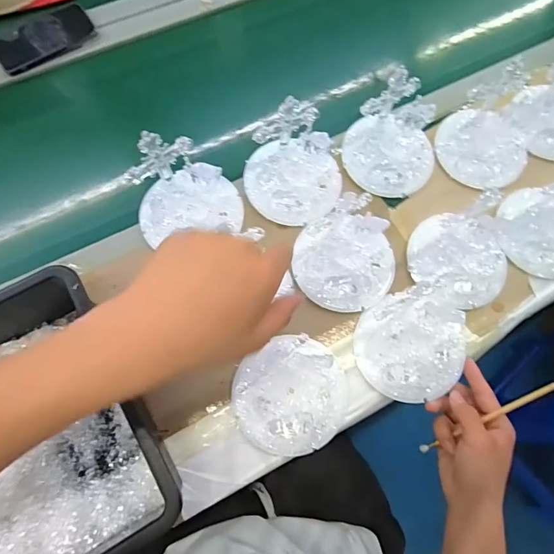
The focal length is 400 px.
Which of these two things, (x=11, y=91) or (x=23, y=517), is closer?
(x=23, y=517)

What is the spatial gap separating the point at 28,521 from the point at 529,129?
796mm

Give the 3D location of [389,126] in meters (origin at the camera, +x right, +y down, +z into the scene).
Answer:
(0.154, -0.206, 0.530)

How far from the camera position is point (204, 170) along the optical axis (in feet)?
1.583

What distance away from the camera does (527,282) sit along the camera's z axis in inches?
19.93

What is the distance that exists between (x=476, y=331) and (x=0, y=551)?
22.28 inches

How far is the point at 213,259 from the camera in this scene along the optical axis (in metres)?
0.253

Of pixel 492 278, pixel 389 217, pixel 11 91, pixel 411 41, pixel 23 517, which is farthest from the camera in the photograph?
pixel 411 41

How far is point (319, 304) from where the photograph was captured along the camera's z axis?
1.609 feet

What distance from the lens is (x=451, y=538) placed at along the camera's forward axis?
1.317ft

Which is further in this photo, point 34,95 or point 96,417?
point 34,95

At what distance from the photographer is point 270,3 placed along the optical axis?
0.667 m

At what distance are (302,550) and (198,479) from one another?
15.3 centimetres

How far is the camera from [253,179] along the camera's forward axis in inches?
21.06

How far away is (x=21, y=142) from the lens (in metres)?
0.645

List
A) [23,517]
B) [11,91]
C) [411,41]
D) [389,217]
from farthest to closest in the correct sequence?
[411,41] → [11,91] → [389,217] → [23,517]

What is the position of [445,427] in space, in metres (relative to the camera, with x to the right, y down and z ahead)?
(0.192, 0.171, 0.438)

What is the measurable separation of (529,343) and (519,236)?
859 millimetres

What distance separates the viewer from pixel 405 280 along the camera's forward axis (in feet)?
1.655

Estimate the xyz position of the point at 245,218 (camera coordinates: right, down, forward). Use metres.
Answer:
(-0.040, -0.077, 0.526)

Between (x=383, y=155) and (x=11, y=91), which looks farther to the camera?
(x=11, y=91)

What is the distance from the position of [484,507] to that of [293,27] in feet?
2.505

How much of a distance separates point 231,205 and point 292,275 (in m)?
0.124
